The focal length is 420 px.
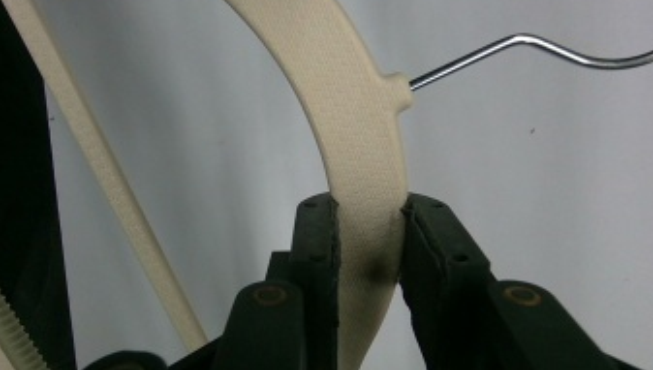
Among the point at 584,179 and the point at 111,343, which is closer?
the point at 111,343

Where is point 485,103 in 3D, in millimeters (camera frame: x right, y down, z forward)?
(86, -44, 228)

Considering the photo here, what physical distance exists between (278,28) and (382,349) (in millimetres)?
183

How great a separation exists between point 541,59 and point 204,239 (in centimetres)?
20.4

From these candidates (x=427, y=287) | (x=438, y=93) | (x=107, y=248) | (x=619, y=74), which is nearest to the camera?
(x=427, y=287)

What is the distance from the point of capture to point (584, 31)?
23.9 centimetres

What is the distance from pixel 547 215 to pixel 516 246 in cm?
2.6

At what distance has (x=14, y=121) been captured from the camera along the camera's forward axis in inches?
8.88

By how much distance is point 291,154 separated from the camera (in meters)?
0.208

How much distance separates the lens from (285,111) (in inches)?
8.15

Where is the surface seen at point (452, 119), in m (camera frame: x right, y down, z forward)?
(0.067, -0.035, 0.224)

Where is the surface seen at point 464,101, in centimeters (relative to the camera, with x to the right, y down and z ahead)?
(7.3, -4.4, 22.5)

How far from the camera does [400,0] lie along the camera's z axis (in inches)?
8.56

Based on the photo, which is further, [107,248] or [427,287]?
[107,248]

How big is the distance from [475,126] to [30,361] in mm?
211

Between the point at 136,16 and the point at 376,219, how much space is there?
164 millimetres

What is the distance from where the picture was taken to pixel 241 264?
204 mm

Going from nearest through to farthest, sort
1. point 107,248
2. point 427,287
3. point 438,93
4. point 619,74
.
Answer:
point 427,287 < point 107,248 < point 438,93 < point 619,74

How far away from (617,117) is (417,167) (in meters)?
0.129

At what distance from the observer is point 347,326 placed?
0.305 ft

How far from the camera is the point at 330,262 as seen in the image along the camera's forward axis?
0.069 metres

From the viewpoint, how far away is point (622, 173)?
9.69 inches
